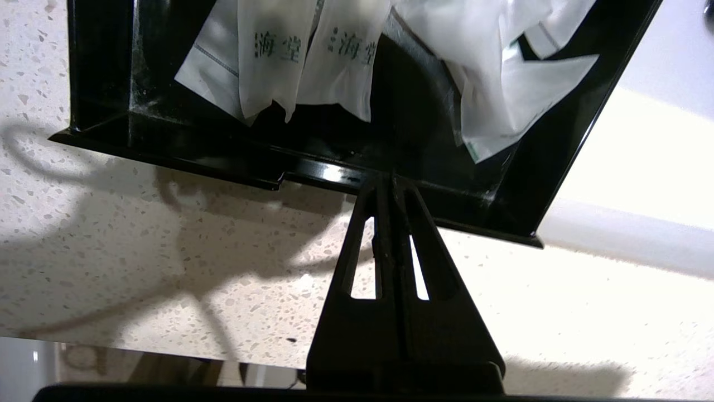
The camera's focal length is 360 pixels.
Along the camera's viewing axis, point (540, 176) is 18cm out.
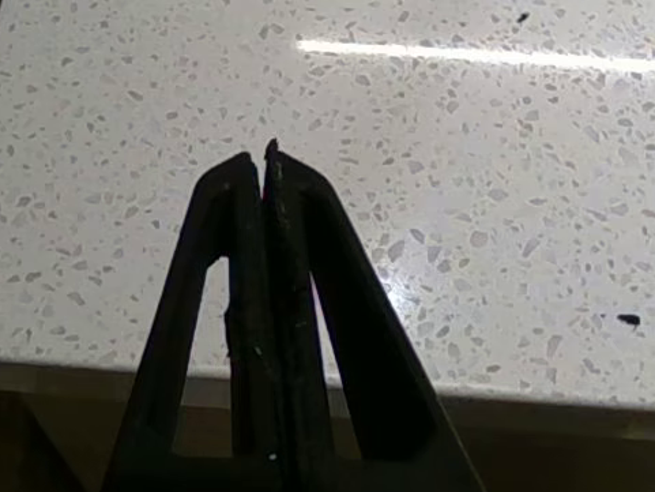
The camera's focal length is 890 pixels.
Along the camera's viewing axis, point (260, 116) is 30cm out.
